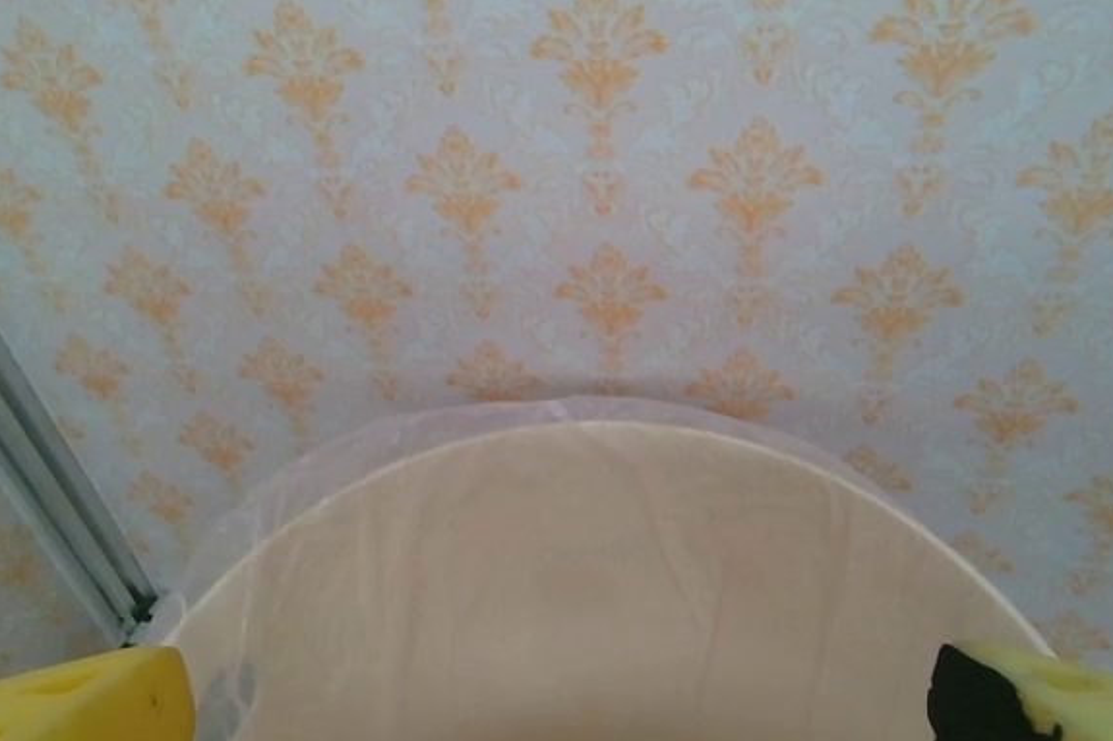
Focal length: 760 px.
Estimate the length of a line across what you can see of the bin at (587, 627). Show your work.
Real size ~ 25.4 cm
Edge pixels: (150, 631), (1032, 631)
Size in pixels = 1032 - 150 = 882 px
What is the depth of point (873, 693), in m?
0.273
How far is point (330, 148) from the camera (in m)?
0.387
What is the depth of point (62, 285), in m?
0.476
